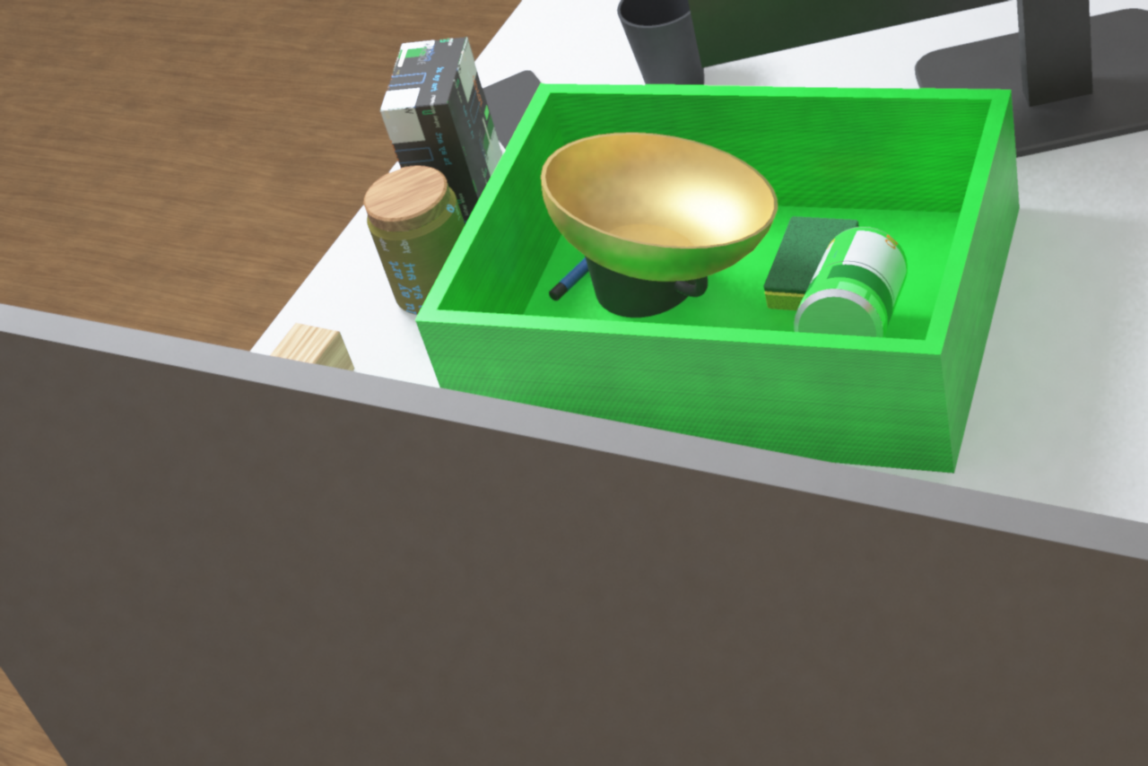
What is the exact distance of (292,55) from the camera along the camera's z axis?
3.476 meters

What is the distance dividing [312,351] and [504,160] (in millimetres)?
223

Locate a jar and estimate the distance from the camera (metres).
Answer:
(413, 230), 1.581 metres

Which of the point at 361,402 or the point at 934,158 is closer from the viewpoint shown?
the point at 361,402

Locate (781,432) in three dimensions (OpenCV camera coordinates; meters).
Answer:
(0.153, 0.037, 1.418)

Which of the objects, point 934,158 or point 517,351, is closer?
point 517,351

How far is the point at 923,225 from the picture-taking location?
1.589m

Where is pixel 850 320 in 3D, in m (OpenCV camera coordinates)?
(0.202, -0.045, 1.399)

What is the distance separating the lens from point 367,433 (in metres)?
1.008

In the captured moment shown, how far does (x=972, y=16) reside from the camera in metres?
1.791

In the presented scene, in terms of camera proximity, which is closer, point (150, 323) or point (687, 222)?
point (687, 222)

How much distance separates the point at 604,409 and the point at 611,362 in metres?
0.054

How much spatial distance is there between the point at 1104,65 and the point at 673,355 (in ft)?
1.802

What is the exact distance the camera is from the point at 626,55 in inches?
73.56

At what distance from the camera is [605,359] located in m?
1.421

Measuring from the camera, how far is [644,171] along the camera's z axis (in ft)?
5.090

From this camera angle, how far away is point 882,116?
60.83 inches

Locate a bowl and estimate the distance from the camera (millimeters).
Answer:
[656, 204], 1546 millimeters

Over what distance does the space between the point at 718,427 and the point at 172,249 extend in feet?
6.131
